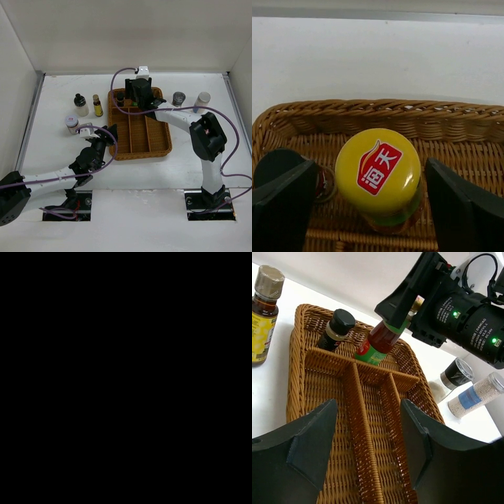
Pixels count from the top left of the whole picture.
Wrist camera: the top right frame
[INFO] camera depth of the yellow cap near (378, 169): 9.4 cm.
